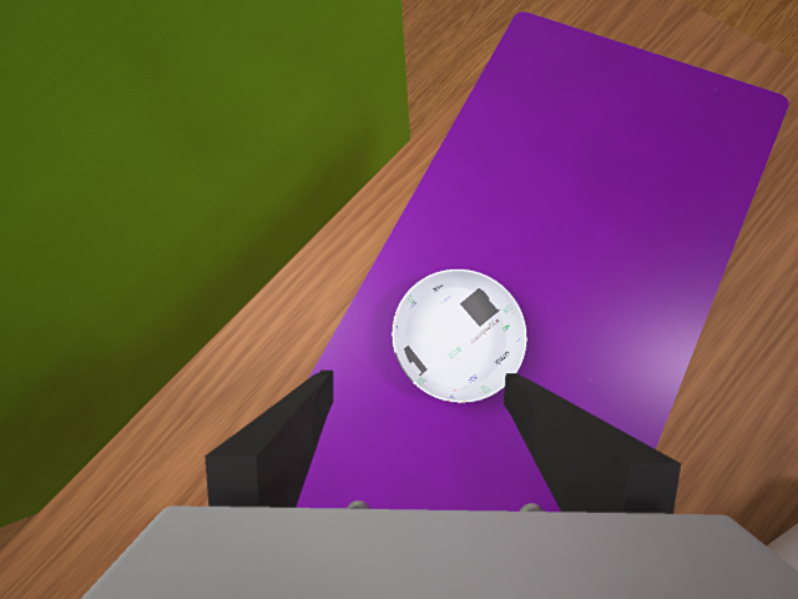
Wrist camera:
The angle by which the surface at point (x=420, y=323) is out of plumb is 90 degrees.
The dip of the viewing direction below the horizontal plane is 78 degrees.
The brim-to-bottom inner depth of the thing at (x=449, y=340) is 23 millimetres.
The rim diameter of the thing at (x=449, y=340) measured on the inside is 109 millimetres.
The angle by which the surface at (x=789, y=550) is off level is 88 degrees.
